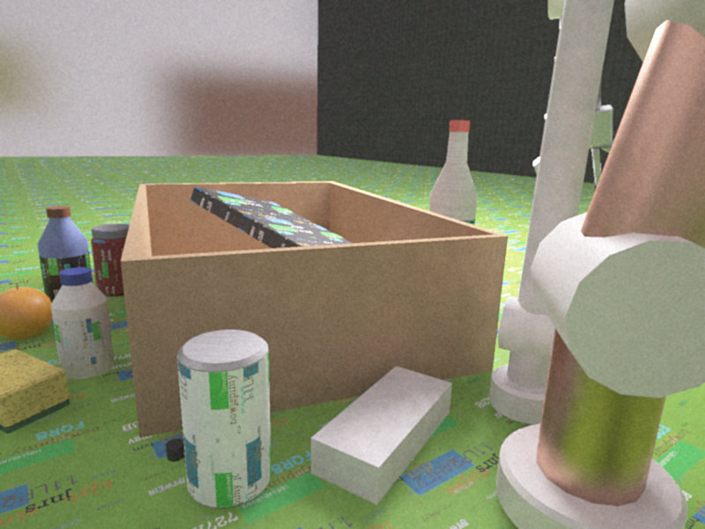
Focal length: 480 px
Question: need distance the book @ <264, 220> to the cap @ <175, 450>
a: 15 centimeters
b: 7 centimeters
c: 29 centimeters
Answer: c

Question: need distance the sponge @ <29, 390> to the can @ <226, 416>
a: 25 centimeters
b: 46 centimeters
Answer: a

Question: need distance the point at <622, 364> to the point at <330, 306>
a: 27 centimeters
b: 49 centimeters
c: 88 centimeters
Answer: a

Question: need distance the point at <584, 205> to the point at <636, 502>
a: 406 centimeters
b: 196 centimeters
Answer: b

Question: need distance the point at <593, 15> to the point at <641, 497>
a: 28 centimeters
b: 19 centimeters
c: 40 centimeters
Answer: c

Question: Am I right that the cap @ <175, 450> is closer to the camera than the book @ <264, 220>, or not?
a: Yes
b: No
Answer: a

